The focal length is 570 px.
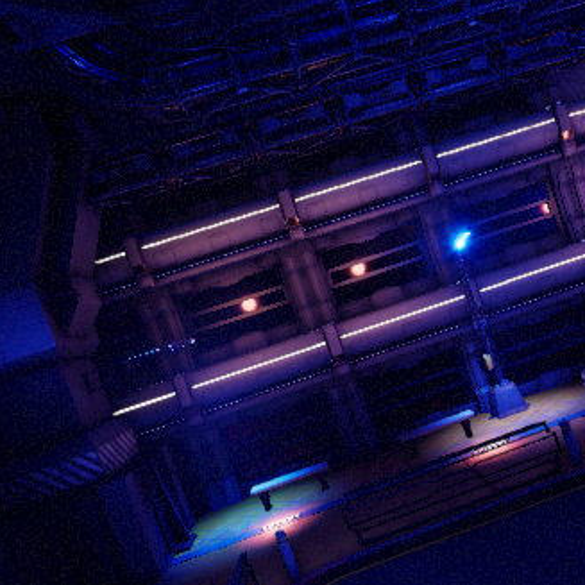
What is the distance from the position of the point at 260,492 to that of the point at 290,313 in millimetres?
6179

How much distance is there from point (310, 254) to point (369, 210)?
2.50 m

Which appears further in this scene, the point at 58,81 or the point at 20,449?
the point at 20,449

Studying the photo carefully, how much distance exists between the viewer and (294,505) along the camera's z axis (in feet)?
55.2

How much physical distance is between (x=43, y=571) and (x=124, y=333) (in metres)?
7.80

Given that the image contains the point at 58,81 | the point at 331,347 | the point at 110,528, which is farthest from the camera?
the point at 331,347

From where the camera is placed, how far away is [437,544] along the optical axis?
11.2 metres

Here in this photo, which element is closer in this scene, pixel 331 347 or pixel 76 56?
pixel 76 56

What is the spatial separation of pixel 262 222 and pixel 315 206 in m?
1.81

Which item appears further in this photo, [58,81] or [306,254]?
[306,254]

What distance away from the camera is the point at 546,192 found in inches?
783

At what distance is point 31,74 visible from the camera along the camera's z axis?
15285mm

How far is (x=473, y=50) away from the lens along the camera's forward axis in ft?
55.1

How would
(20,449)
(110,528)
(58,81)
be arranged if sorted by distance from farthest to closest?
(20,449) > (110,528) > (58,81)

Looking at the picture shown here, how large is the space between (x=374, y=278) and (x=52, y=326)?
1003cm

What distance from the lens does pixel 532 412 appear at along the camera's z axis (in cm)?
1725

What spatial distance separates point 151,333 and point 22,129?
7.02 meters

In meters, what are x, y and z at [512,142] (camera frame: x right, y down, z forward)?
(7.49, -5.05, 18.81)

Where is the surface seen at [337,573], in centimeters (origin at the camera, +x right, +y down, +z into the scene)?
(98, 596, 1167)

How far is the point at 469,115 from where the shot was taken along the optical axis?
2022cm

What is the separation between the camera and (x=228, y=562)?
46.6 feet

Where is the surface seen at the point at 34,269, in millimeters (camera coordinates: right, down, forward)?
(-6411, -507, 16077)

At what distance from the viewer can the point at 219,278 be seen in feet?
66.6
